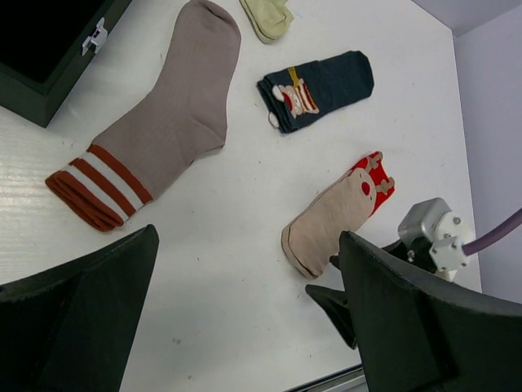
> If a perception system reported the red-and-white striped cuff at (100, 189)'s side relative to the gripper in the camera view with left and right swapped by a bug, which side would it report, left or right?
right
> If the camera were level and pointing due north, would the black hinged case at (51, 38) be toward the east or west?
west
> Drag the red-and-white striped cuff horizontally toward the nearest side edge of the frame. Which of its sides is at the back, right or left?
right
